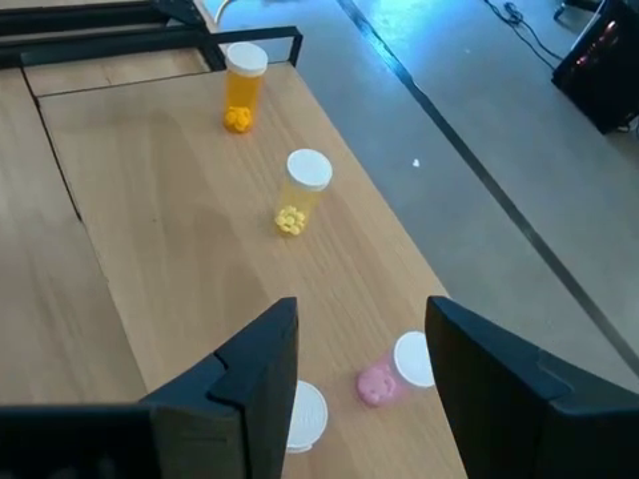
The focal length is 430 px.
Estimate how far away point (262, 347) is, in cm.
7.6
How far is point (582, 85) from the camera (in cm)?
231.4
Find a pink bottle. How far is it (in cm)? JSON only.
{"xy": [397, 374], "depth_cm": 19.8}
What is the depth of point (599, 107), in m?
2.290
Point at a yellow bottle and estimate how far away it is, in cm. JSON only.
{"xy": [246, 59], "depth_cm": 27.7}
